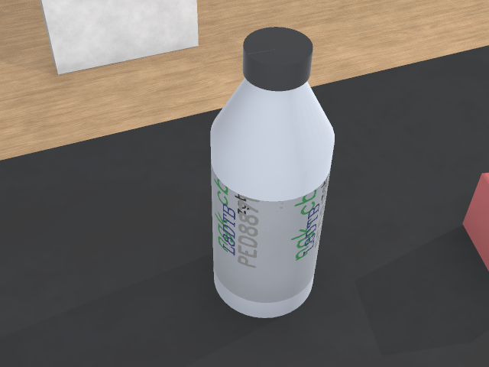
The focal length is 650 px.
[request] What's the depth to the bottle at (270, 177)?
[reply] Approximately 293 mm.
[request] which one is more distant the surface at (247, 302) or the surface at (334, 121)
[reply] The surface at (334, 121).
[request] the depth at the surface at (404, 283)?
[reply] Approximately 391 mm.
